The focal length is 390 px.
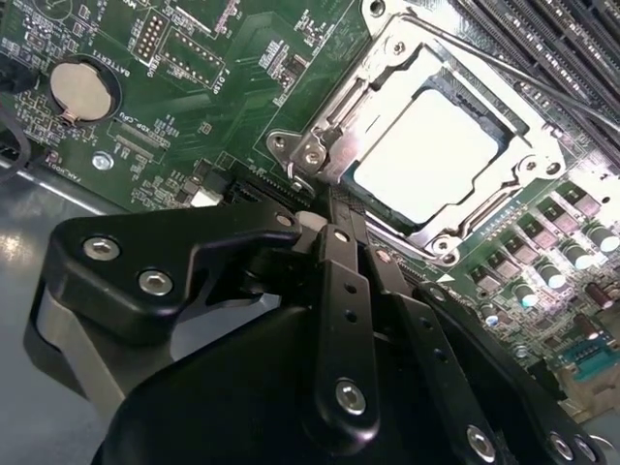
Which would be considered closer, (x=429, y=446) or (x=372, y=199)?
(x=429, y=446)

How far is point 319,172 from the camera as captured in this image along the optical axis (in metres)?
0.149

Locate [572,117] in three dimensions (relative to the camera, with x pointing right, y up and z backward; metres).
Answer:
(0.099, 0.042, -0.142)

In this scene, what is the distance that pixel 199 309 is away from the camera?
0.100 meters

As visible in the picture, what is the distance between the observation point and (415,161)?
0.145 meters

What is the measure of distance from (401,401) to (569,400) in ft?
0.596

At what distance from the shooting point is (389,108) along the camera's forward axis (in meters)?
0.135

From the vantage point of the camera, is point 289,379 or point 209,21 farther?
point 209,21

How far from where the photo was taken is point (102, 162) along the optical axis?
0.151m

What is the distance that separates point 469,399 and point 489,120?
0.104 m

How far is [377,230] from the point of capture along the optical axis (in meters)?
0.168

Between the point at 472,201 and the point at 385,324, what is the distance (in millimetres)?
82

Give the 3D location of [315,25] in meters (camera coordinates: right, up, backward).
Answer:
(0.002, 0.068, -0.127)

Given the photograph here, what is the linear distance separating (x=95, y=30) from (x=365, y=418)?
14.2cm

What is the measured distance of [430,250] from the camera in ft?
0.561

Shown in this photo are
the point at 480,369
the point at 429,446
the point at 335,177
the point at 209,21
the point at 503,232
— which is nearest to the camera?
the point at 429,446

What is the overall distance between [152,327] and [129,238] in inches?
0.82

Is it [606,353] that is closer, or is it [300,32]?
[300,32]

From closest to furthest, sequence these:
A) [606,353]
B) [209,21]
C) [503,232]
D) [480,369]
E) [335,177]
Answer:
[480,369], [209,21], [335,177], [503,232], [606,353]

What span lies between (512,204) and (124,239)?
0.501 feet

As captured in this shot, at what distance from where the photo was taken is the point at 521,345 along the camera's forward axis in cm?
21.5

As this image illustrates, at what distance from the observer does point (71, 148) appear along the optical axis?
0.150 meters

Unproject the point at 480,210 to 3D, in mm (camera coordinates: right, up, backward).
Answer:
(72, 8, -160)
